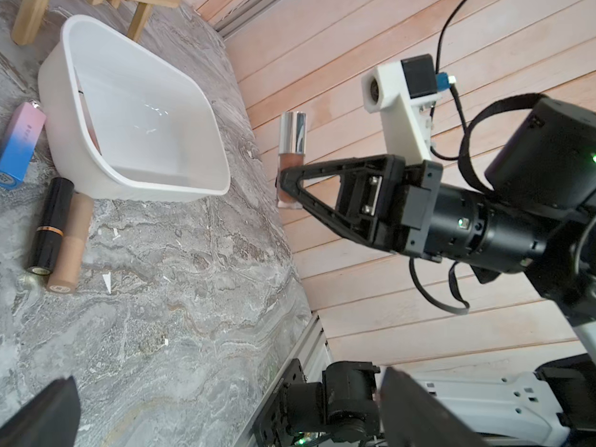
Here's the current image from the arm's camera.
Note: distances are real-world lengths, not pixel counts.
* **direct distance the spot at (295, 340)–the spot at (147, 401):** 386 mm.
* **range offset the spot at (295, 340) behind the spot at (123, 341):** 369 mm.
* **farther from lens, the spot at (5, 123) or the spot at (147, 401):** The spot at (147, 401).
